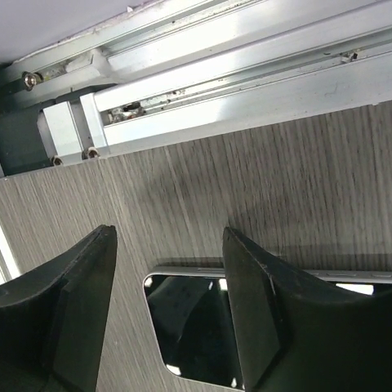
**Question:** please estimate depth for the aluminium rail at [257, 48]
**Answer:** Roughly 0.133 meters.

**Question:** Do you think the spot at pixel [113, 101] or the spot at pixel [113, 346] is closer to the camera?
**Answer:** It's the spot at pixel [113, 101].

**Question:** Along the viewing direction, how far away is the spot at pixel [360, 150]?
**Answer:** Maybe 0.124 meters.

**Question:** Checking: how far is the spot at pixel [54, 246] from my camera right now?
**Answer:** Depth: 0.198 meters.

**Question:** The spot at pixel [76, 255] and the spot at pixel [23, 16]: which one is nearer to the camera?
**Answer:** The closer one is the spot at pixel [76, 255].

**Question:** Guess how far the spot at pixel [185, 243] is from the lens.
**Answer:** The depth is 0.160 meters.

